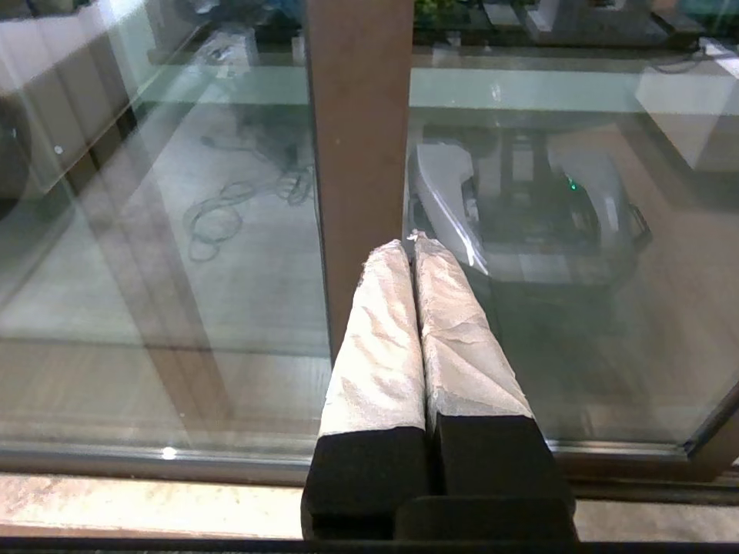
From the camera's viewpoint, the farther of the stone sill seen at (x=64, y=507) and the spot at pixel (x=339, y=59) is the stone sill seen at (x=64, y=507).
Ranking the spot at pixel (x=225, y=442) and the spot at pixel (x=327, y=110) by depth, the farther comes out as the spot at pixel (x=225, y=442).
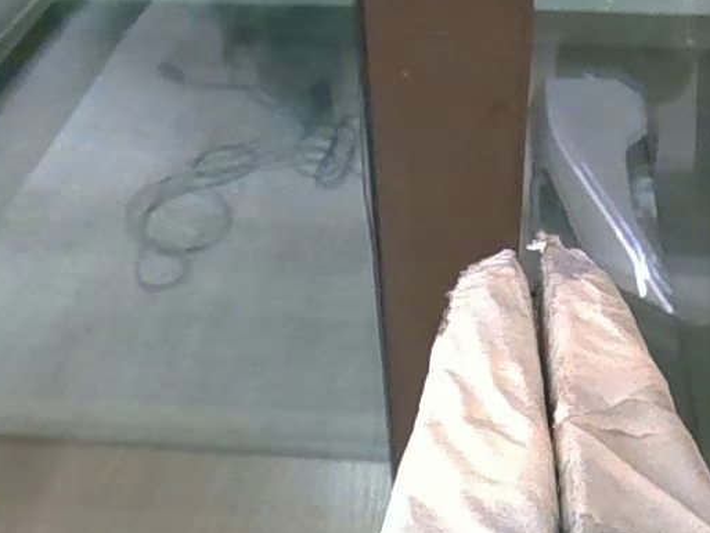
From the camera's viewpoint, the farther of the spot at pixel (x=346, y=519) and the spot at pixel (x=355, y=50) is the spot at pixel (x=346, y=519).
Ranking the spot at pixel (x=388, y=353) and the spot at pixel (x=370, y=385) by depth, the farther comes out as the spot at pixel (x=370, y=385).
